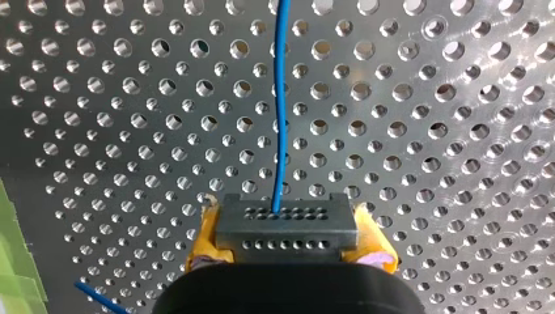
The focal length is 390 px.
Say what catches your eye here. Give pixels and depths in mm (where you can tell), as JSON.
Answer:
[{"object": "connector", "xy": [286, 221], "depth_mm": 122}, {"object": "blue cable", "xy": [280, 98]}]

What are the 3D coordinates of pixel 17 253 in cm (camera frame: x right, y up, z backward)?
(-19.1, -6.2, -28.9)

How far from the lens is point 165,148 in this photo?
0.229 metres

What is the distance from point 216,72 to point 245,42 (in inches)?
0.87

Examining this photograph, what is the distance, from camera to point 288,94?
8.01 inches

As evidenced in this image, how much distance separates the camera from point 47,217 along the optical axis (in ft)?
0.881

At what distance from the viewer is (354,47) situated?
0.613ft

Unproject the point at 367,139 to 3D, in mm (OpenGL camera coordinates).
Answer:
(47, 15, -210)

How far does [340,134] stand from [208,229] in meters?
0.106

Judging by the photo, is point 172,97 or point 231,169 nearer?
point 172,97

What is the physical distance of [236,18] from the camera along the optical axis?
0.614 ft

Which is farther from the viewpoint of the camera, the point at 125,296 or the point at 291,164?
the point at 125,296

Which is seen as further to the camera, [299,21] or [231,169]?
[231,169]

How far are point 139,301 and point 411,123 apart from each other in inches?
9.39

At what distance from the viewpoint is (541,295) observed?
249mm

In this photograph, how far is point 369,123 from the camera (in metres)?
0.206

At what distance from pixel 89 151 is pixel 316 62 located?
14.5 centimetres

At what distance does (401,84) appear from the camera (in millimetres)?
193
